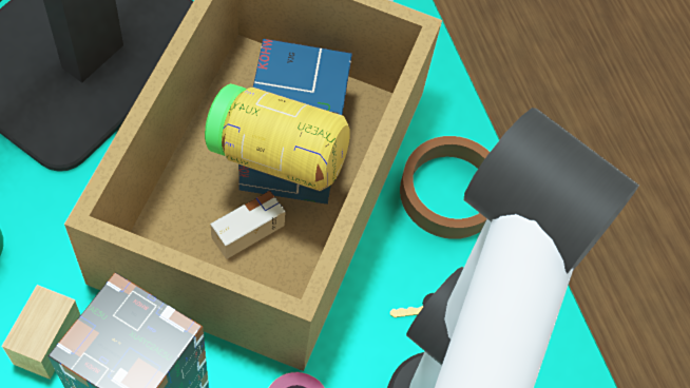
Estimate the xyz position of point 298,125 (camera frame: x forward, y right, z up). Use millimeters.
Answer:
(856, -37, 53)

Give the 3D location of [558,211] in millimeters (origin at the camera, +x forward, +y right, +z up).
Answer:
(527, 104, -9)

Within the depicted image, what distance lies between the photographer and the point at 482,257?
550 mm

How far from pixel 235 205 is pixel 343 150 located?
135mm

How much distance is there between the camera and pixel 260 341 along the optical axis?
2.909 ft

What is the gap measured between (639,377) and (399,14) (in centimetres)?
101.5

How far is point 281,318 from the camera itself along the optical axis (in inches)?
32.41

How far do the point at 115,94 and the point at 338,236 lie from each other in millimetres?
293

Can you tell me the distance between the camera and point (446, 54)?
1.07 m

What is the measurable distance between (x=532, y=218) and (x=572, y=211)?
21 mm

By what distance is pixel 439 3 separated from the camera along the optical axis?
2.04 metres

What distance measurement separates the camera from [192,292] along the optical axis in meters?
0.85

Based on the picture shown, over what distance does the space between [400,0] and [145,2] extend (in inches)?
9.89

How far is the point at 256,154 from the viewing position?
866 millimetres

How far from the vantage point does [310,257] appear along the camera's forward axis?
95.5cm

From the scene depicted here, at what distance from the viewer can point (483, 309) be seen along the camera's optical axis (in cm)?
53.4

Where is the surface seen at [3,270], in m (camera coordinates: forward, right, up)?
(0.931, -0.289, -0.065)
